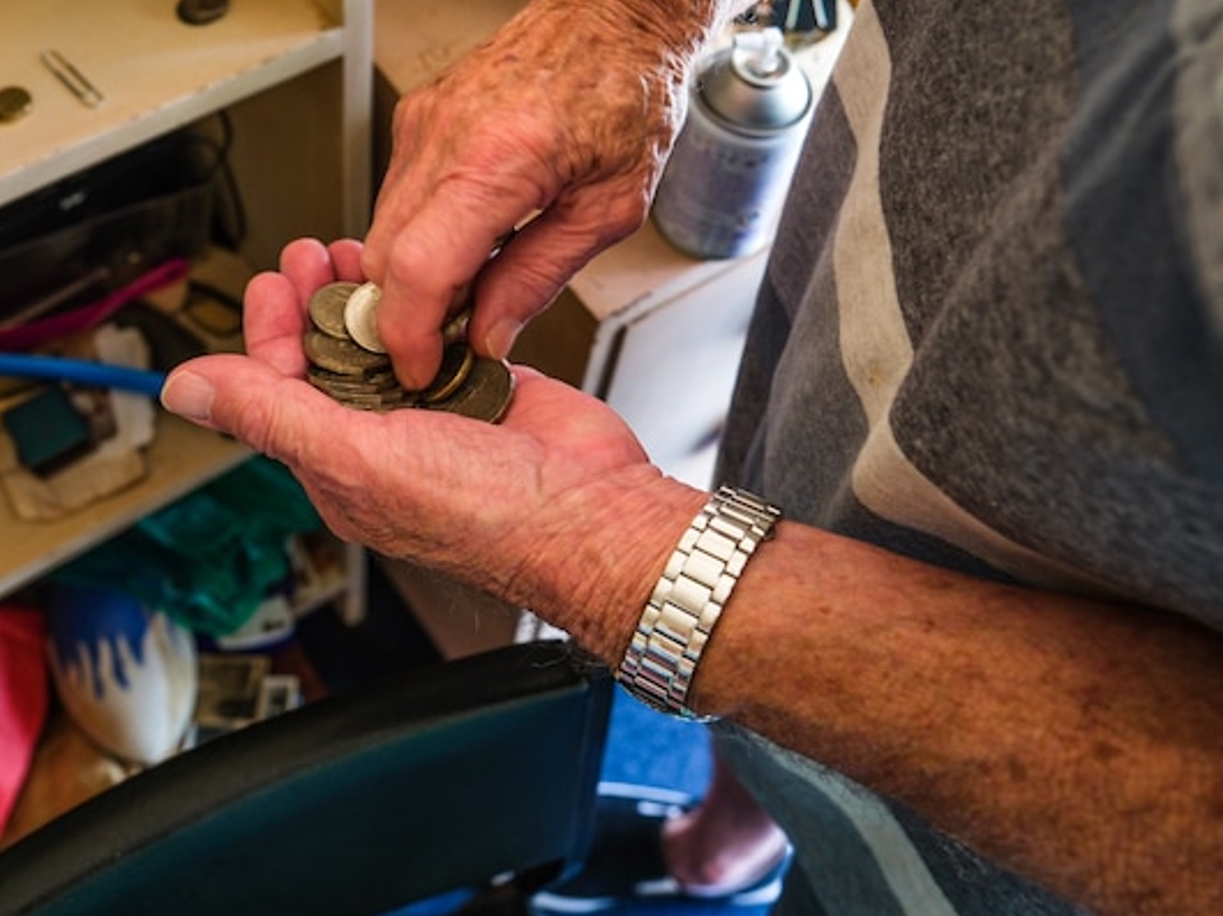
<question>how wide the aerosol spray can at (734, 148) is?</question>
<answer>64 millimeters</answer>
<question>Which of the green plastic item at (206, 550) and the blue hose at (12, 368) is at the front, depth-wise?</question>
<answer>The blue hose</answer>
